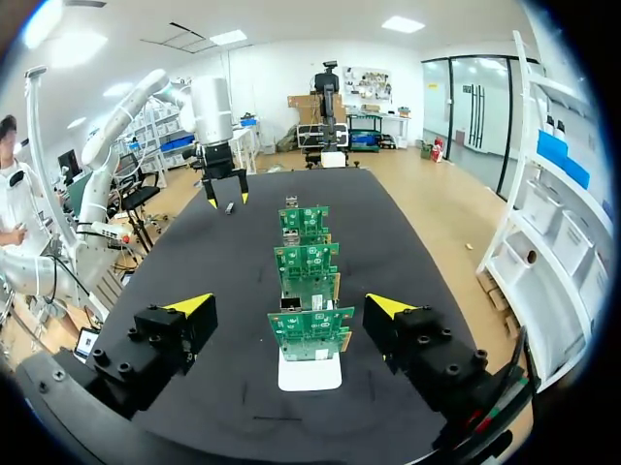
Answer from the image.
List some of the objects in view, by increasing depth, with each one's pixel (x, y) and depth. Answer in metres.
- green circuit board: [310, 335], 0.159 m
- white plastic base: [309, 375], 0.205 m
- green circuit board: [307, 223], 0.274 m
- black office chair: [134, 195], 1.596 m
- cardboard box: [308, 106], 3.032 m

